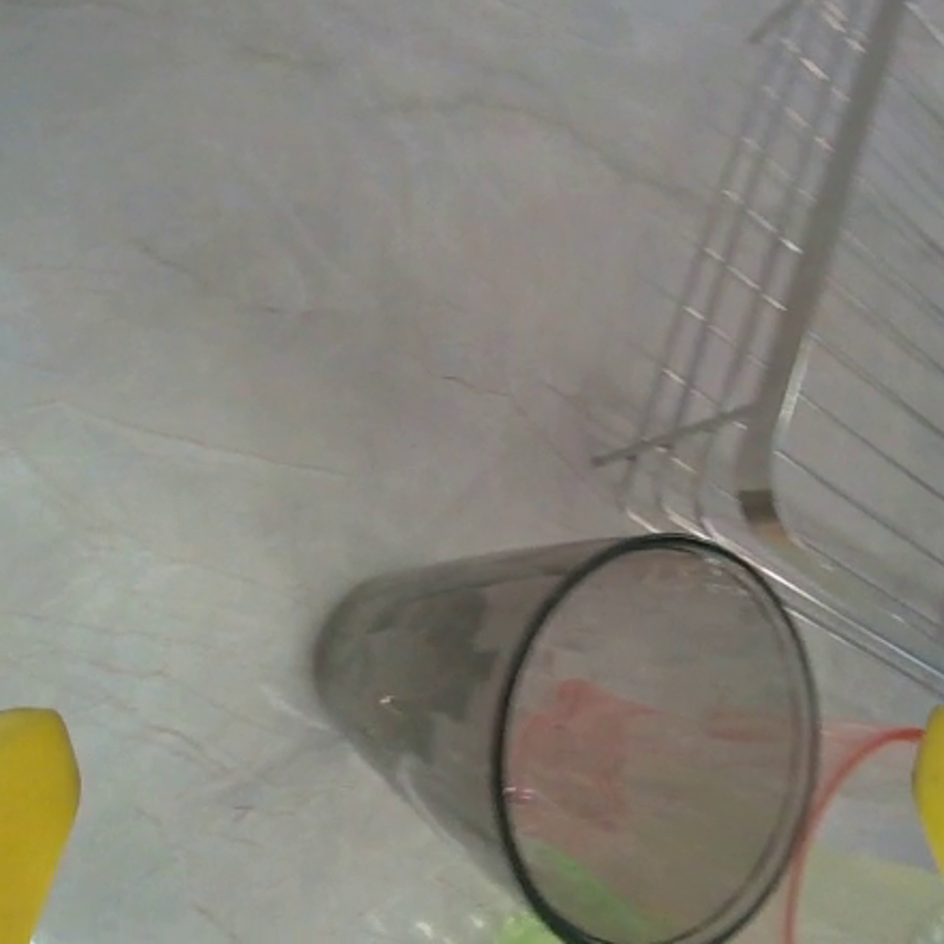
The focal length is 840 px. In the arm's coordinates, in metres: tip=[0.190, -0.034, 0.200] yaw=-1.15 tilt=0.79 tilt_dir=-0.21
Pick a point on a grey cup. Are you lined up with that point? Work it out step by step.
Grey cup: pixel (606, 763)
Spot straight below the gripper: (174, 636)
Error right in the picture ≈ 0.108 m
Error up in the picture ≈ -0.036 m
Picture right, in the arm's axes = (cos(yaw), sin(yaw)) = (cos(-1.15), sin(-1.15)) = (0.408, -0.913)
Picture up, in the arm's axes = (-sin(yaw), cos(yaw)) = (0.913, 0.408)
Move = error right × picture right + error up × picture up = 0.108 × (0.408, -0.913) + (-0.036) × (0.913, 0.408) = (0.011, -0.113) m
New position = tip + move = (0.190, -0.034) + (0.011, -0.113) = (0.201, -0.147) m
Length of the move = √(0.011² + (-0.113)²) = 0.114 m
Lined up (within 0.02 m)? 0.114 ≥ 0.02, so no
